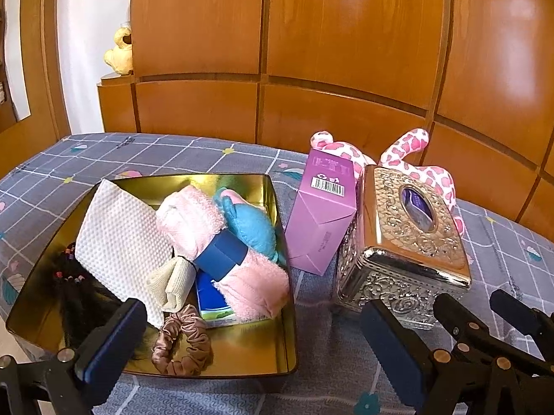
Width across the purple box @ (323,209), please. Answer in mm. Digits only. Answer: 58
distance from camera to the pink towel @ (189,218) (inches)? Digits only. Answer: 8
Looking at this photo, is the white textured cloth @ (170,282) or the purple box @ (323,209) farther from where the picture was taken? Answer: purple box
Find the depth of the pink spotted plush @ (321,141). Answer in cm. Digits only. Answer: 36
